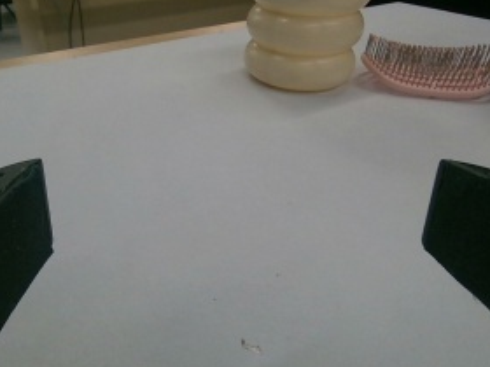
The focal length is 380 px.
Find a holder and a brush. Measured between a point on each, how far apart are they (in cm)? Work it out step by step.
Holder: pixel (310, 27), depth: about 30.8 cm
Brush: pixel (438, 65), depth: about 34.5 cm
Offset across the image: about 13.0 cm
Depth offset = 34.5 - 30.8 = 3.7 cm
Distance = sqrt(offset across the image^2 + depth offset^2) = sqrt(13.0^2 + 3.7^2) = 13.5 cm
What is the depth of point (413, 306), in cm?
15.7
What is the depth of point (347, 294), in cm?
16.2
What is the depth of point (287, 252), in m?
0.18
